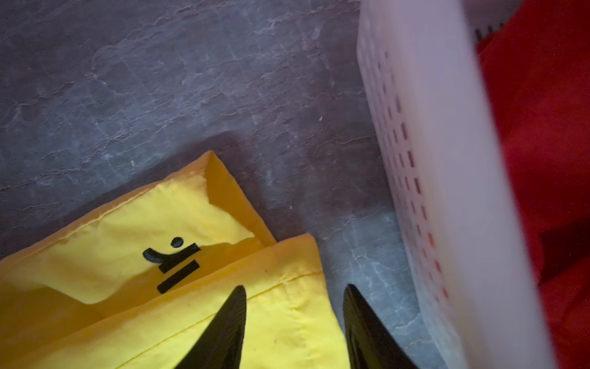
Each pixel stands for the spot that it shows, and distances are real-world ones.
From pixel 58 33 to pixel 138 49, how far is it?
54 mm

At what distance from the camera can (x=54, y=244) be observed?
0.374 feet

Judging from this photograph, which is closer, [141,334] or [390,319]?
[141,334]

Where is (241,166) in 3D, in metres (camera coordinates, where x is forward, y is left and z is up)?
(0.144, 0.037, 0.012)

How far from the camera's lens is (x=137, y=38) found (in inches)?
5.56

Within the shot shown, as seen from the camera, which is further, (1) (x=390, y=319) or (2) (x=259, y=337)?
(1) (x=390, y=319)

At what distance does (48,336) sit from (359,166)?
8.56 inches

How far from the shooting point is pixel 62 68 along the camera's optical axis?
138 millimetres

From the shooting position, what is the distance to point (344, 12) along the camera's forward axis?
0.15 metres

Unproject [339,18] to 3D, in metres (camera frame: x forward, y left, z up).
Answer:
(0.150, -0.032, 0.113)

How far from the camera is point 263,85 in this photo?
14.6 cm

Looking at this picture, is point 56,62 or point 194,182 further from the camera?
point 56,62

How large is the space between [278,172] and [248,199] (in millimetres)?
27

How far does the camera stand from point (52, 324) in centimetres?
12.6

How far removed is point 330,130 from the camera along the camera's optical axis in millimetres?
148

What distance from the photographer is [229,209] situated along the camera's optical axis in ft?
0.41

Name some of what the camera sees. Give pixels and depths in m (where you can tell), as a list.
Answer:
- red shorts (547, 126)
- yellow shorts (287, 321): 0.122 m
- white perforated basket (433, 159)
- black logo (173, 261): 0.127 m
